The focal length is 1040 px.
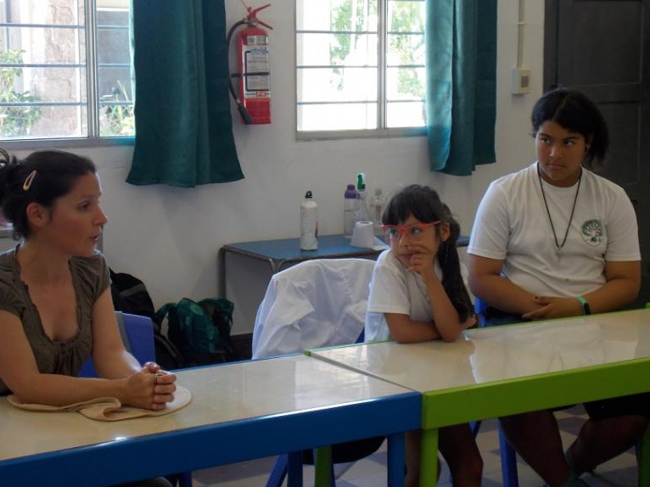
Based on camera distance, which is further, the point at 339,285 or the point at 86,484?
the point at 339,285

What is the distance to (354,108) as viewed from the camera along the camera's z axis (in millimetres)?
4774

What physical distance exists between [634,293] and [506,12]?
98.0 inches

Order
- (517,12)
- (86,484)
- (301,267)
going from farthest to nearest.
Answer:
(517,12)
(301,267)
(86,484)

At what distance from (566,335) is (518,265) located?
1.51 ft

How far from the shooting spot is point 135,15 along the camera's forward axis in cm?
403

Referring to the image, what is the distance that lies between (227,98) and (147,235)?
650 mm

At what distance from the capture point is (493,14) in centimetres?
487

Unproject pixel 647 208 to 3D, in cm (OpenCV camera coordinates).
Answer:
(173, -19, 553)

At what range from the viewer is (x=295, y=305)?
107 inches

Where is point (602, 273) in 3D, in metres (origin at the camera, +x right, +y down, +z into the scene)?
(0.78, 0.08, 2.89)

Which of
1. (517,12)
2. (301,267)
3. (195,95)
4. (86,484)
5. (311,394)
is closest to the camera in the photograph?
(86,484)

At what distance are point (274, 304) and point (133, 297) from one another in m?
1.48

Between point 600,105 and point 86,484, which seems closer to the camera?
point 86,484

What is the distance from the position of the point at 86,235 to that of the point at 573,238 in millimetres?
1399

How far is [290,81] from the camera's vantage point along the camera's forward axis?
14.9 ft

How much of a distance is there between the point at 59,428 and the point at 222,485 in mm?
1510

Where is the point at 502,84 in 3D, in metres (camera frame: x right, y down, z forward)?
(0.87, -0.78, 5.06)

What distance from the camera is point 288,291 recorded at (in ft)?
8.91

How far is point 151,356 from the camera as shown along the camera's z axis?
2.36 m

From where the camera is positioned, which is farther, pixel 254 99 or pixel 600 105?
pixel 600 105

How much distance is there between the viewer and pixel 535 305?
2.76 m

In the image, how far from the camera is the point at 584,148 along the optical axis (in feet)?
9.25
